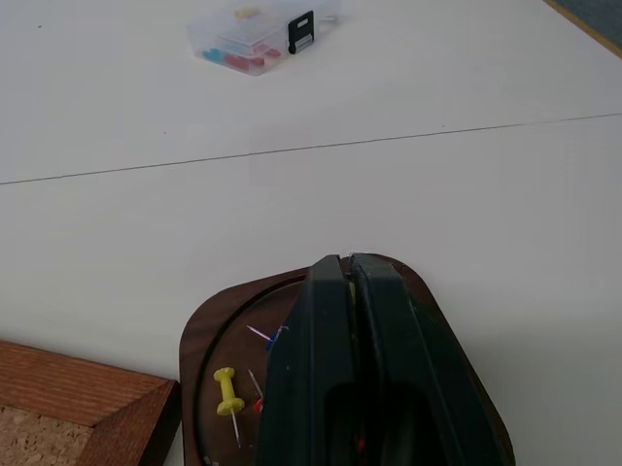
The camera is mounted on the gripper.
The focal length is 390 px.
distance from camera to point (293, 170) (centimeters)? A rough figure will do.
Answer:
21 cm or so.
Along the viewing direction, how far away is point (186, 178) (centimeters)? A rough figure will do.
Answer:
21 cm.
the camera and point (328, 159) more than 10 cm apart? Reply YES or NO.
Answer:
YES
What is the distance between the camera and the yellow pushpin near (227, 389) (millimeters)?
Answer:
Approximately 124 mm.
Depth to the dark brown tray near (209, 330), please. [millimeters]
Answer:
Estimated at 142 mm.
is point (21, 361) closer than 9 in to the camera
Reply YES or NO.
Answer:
YES
